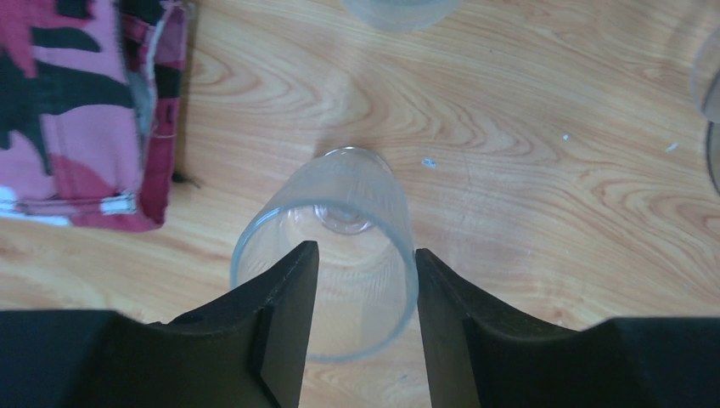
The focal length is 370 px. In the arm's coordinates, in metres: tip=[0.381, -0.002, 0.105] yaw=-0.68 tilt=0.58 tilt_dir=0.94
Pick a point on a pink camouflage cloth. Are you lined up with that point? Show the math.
Pink camouflage cloth: pixel (93, 51)
Spot straight below the gripper: (371, 196)
Offset right in the picture ~ -0.132 m
Offset up in the picture ~ 0.080 m
Picture right, in the arm's axes = (cos(yaw), sin(yaw)) = (cos(-0.68), sin(-0.68)) = (0.778, -0.629)
Picture up, in the arm's axes = (-sin(yaw), cos(yaw)) = (0.629, 0.778)
Move = offset right * picture right + offset up * picture up = -0.132 * (0.778, -0.629) + 0.080 * (0.629, 0.778) = (-0.052, 0.145) m
New position = tip + move = (0.381, -0.002) + (-0.052, 0.145) = (0.329, 0.143) m
Length of the move = sqrt((-0.052)**2 + 0.145**2) = 0.154 m
Lined up (within 0.02 m)? 0.154 >= 0.02, so no
